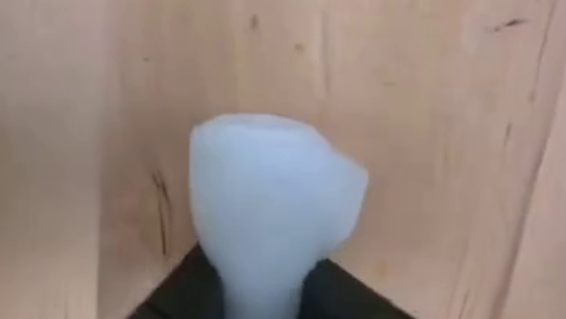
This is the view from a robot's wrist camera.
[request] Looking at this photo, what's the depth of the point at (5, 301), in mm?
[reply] 108 mm
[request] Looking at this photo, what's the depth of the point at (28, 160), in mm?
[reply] 101 mm
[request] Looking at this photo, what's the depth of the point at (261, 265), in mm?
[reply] 94 mm
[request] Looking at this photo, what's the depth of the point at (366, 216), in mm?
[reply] 113 mm
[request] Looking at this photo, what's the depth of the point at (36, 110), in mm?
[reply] 99 mm
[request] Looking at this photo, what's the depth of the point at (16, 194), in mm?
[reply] 102 mm
